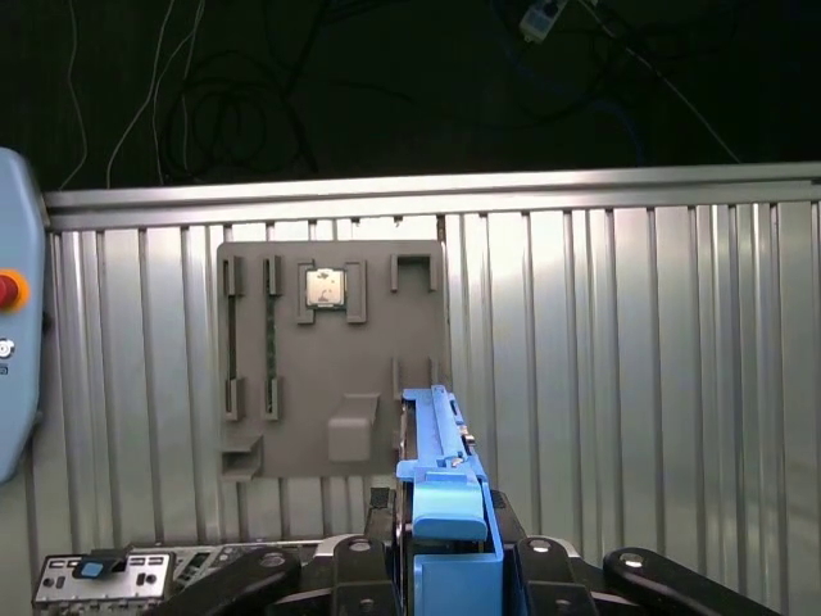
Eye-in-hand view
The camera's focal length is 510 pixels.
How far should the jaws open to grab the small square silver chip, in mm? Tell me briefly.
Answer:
To fit around the small square silver chip, the fingers should spread 34 mm.
